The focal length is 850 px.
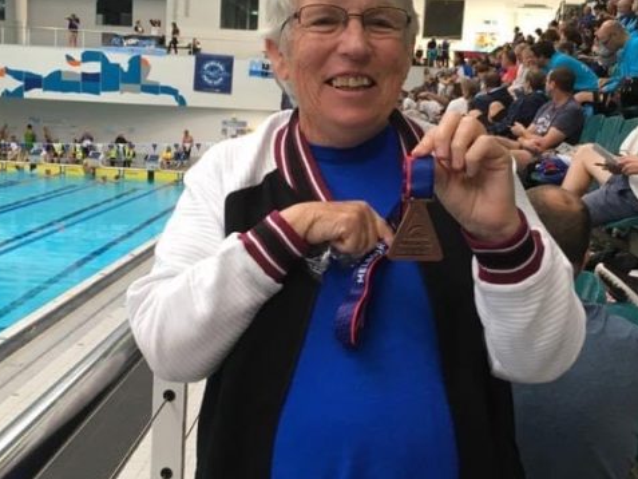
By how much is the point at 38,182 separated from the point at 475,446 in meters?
16.2

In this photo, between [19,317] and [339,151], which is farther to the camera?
[19,317]

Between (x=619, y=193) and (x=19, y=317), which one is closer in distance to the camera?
(x=619, y=193)

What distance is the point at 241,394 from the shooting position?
912 mm

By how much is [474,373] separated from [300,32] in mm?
433

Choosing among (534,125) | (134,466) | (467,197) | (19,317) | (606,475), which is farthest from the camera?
(19,317)

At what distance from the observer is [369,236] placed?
84 cm

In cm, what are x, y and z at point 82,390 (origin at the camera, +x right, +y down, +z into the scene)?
(-29, 18, 103)

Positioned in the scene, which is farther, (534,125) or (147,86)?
(147,86)

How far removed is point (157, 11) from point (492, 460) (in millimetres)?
22221

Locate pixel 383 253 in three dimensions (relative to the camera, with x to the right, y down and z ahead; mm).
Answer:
(67, 15, 888)

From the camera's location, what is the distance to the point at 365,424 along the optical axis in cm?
89

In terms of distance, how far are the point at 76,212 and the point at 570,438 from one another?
481 inches

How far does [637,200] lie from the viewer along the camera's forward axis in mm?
3479

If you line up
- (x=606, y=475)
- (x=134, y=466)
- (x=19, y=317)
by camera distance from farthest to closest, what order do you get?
(x=19, y=317) → (x=134, y=466) → (x=606, y=475)

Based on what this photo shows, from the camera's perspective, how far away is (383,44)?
97 centimetres

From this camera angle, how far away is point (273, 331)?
905 millimetres

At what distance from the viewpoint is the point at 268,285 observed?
865 millimetres

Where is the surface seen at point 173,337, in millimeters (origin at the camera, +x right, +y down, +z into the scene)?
(-156, 105, 912)

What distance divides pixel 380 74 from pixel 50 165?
17852mm

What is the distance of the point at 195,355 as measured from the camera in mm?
916

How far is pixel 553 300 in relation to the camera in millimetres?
899

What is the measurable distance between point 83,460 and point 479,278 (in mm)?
2520
